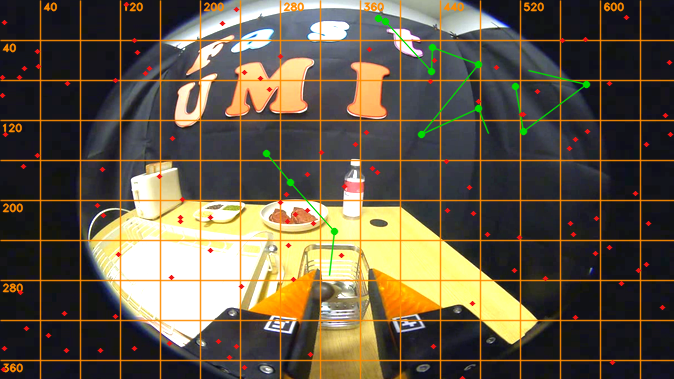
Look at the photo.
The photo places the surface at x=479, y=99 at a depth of 57.4 centimeters.
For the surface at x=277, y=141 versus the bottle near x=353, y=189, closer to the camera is the bottle near x=353, y=189.
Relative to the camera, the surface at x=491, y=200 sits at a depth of 56.4 centimeters.
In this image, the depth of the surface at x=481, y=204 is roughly 62.0 centimeters.
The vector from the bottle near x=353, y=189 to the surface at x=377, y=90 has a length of 46.1 centimeters.
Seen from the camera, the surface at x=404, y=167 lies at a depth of 66.5 centimeters.
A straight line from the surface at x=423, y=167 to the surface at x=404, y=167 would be 8.2 centimeters long.
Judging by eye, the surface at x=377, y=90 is 59.4 centimeters from the camera.
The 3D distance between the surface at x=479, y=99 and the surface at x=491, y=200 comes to 56.6 centimeters.
